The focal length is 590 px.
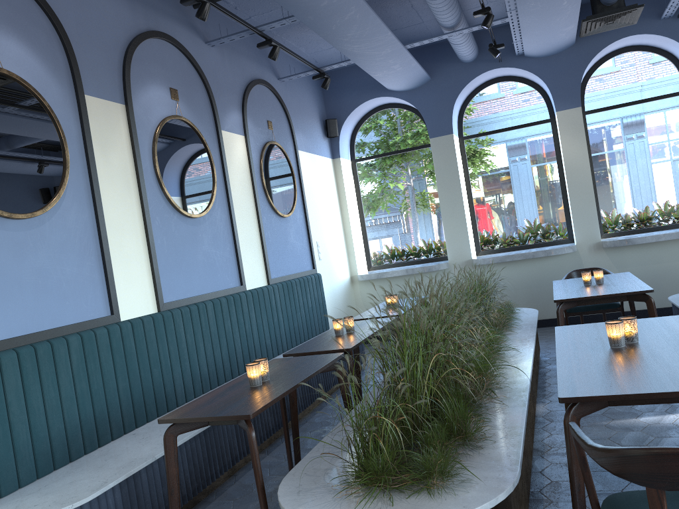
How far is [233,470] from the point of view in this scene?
3.99m

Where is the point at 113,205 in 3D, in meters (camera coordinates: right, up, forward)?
(-1.55, 0.33, 4.02)

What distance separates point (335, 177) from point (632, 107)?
156 inches

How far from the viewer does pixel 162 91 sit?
4.74 metres

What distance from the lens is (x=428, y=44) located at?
778cm

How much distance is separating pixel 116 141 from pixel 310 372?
2.21m

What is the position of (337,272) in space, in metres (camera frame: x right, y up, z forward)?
(-0.02, -0.25, 7.92)

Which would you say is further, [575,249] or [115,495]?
[575,249]

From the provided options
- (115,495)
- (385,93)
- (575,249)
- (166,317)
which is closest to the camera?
(115,495)

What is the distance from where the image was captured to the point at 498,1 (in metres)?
6.68

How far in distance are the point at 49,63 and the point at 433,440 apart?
10.5 ft

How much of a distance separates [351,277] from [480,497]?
6.37m

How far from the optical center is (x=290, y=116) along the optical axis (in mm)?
7158

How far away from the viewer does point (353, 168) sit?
8.80m

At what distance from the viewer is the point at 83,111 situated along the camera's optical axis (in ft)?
12.6

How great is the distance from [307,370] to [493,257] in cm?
467

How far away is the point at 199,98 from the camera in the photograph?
17.2 ft

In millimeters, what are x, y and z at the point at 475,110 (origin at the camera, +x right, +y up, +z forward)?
(1885, 2005, 8174)

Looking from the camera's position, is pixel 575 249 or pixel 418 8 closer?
pixel 418 8

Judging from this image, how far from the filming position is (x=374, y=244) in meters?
8.79

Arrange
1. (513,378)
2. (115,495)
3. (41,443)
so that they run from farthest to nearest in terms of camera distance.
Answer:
(513,378) → (41,443) → (115,495)

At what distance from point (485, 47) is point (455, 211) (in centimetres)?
215

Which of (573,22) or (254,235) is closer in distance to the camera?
(254,235)
